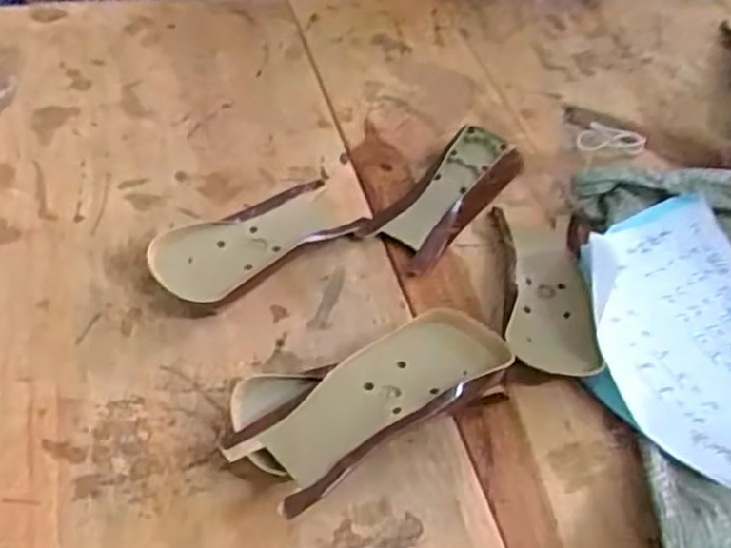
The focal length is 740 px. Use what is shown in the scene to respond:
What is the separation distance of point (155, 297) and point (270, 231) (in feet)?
0.220

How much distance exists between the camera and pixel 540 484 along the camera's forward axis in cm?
32.3

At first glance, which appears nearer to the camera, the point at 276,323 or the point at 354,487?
the point at 354,487

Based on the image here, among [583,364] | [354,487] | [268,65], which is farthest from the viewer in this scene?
[268,65]

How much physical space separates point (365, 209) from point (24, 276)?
0.181 metres

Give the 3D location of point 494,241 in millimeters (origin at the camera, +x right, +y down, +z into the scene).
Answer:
(72, -18, 413)

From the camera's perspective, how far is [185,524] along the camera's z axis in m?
0.292

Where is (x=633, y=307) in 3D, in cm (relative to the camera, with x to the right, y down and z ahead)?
(13.4, 1.7, 37.2)

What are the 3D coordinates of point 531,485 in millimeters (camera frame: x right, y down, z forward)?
(72, 92, 322)

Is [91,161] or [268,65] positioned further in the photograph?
[268,65]

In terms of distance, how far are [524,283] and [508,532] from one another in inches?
5.06

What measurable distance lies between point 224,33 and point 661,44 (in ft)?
1.134

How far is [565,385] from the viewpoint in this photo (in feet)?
1.164

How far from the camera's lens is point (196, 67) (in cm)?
49.2

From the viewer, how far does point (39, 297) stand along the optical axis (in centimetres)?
35.7

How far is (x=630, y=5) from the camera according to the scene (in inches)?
24.47

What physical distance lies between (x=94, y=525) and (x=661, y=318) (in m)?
0.281

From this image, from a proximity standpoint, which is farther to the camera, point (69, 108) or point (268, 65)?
point (268, 65)

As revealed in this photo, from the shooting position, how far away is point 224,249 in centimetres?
37.1

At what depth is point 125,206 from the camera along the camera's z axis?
0.404m

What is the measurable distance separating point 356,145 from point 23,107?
0.200m

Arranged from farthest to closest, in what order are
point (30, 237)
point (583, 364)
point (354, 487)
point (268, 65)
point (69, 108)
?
point (268, 65), point (69, 108), point (30, 237), point (583, 364), point (354, 487)

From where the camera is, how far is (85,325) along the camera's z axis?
1.147 ft
